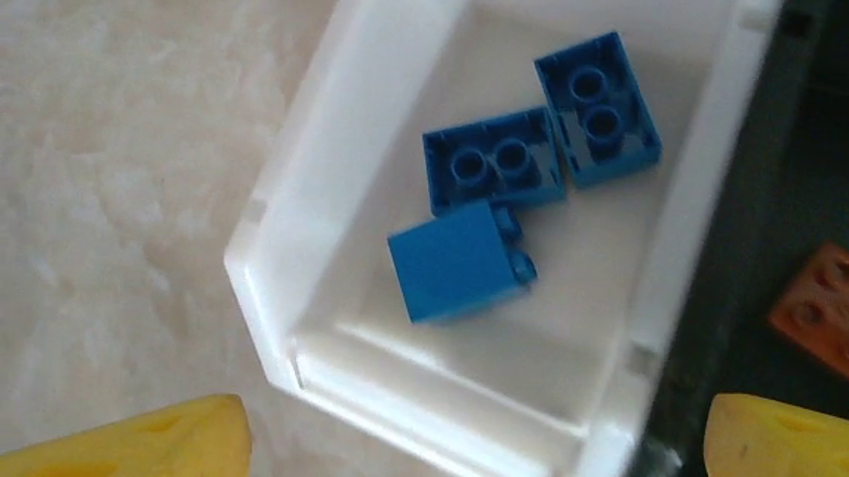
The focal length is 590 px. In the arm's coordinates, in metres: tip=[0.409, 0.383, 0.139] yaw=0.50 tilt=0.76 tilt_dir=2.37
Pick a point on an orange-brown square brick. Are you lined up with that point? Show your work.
Orange-brown square brick: pixel (840, 310)
Spot straight below the gripper: (569, 391)
Error right in the image ≈ 0.085 m
Error up in the image ≈ 0.024 m
Image right, in the arm's axes = (cos(yaw), sin(yaw)) = (cos(0.50), sin(0.50)) = (0.878, 0.479)
Image up, in the arm's axes = (-sin(yaw), cos(yaw)) = (-0.479, 0.878)
Move = error right · image right + error up · image up = 0.085 · (0.878, 0.479) + 0.024 · (-0.479, 0.878) = (0.063, 0.062) m
Target = tip + move = (0.409, 0.383) + (0.063, 0.062) = (0.472, 0.445) m
Distance to move = √(0.063² + 0.062²) = 0.088 m
Lined up (within 0.02 m)? 0.088 ≥ 0.02, so no
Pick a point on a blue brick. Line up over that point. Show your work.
Blue brick: pixel (498, 160)
Spot straight below the gripper: (569, 391)
Error right in the image ≈ -0.019 m
Error up in the image ≈ 0.081 m
Image right, in the arm's axes = (cos(yaw), sin(yaw)) = (cos(0.50), sin(0.50)) = (0.878, 0.479)
Image up, in the arm's axes = (-sin(yaw), cos(yaw)) = (-0.479, 0.878)
Move = error right · image right + error up · image up = -0.019 · (0.878, 0.479) + 0.081 · (-0.479, 0.878) = (-0.055, 0.062) m
Target = tip + move = (0.409, 0.383) + (-0.055, 0.062) = (0.354, 0.445) m
Distance to move = √((-0.055)² + 0.062²) = 0.083 m
Lined up to begin with (within 0.02 m)? 0.083 ≥ 0.02, so no
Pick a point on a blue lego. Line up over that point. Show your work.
Blue lego: pixel (608, 135)
Spot straight below the gripper: (569, 391)
Error right in the image ≈ 0.020 m
Error up in the image ≈ 0.087 m
Image right, in the arm's axes = (cos(yaw), sin(yaw)) = (cos(0.50), sin(0.50)) = (0.878, 0.479)
Image up, in the arm's axes = (-sin(yaw), cos(yaw)) = (-0.479, 0.878)
Move = error right · image right + error up · image up = 0.020 · (0.878, 0.479) + 0.087 · (-0.479, 0.878) = (-0.024, 0.086) m
Target = tip + move = (0.409, 0.383) + (-0.024, 0.086) = (0.385, 0.469) m
Distance to move = √((-0.024)² + 0.086²) = 0.089 m
Lined up to begin with (within 0.02 m)? 0.089 ≥ 0.02, so no
